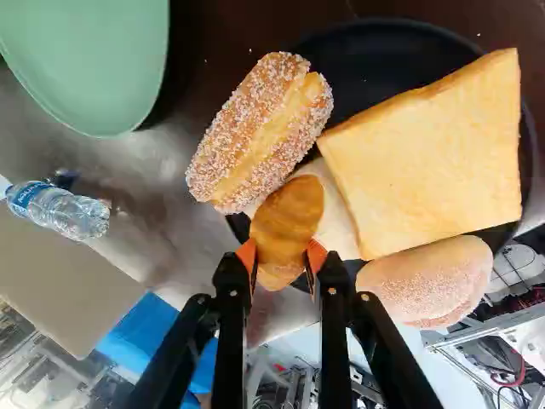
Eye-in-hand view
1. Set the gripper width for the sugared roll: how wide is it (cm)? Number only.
5.9
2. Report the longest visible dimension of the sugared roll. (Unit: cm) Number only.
11.7
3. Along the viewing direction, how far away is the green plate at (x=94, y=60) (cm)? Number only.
19.3
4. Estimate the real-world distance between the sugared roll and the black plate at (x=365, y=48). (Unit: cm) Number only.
8.9
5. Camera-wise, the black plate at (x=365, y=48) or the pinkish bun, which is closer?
black plate
